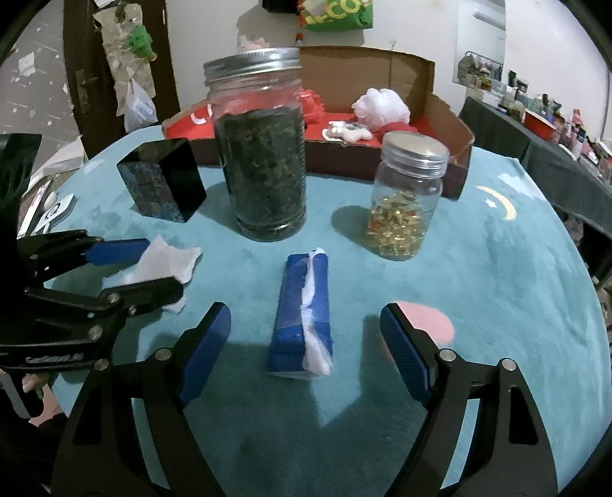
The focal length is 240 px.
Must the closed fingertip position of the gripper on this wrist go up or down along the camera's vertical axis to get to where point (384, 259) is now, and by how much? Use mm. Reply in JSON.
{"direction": "up", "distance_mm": 26}

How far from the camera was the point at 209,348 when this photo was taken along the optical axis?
84 millimetres

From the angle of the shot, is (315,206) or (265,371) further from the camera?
(315,206)

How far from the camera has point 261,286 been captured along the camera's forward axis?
14.3 centimetres

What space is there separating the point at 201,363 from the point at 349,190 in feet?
0.615

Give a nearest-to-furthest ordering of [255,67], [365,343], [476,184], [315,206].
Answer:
[255,67], [365,343], [315,206], [476,184]

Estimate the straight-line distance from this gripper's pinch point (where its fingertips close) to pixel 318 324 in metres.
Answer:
0.023

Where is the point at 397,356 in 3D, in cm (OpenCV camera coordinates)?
(4.0, 4.9, 8.8)

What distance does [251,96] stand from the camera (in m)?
0.100

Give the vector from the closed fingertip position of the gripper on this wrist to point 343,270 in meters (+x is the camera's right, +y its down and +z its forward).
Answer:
(0.024, -0.019, 0.021)

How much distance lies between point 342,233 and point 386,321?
0.271 ft

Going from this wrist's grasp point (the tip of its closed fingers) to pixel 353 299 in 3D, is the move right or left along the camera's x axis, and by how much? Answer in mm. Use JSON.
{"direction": "right", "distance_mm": 28}

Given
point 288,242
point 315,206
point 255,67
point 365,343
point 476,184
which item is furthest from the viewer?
point 476,184

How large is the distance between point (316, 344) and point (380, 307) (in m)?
0.050

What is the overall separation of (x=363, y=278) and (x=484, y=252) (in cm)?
11.3

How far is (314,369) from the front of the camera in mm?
91

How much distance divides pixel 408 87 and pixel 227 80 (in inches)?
14.92

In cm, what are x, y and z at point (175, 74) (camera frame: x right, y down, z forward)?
(-89.9, -118.5, 115.1)

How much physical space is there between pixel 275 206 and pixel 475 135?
110.6 centimetres

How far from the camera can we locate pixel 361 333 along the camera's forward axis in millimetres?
118

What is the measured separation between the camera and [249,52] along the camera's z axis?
82 mm

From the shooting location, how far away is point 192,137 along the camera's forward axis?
0.936 feet

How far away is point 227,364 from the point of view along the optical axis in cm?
10.7

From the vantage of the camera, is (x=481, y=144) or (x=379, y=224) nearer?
(x=379, y=224)

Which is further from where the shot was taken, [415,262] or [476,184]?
[476,184]

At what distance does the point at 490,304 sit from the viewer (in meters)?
0.121

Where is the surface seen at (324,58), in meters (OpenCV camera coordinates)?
(0.036, -0.338, 0.332)
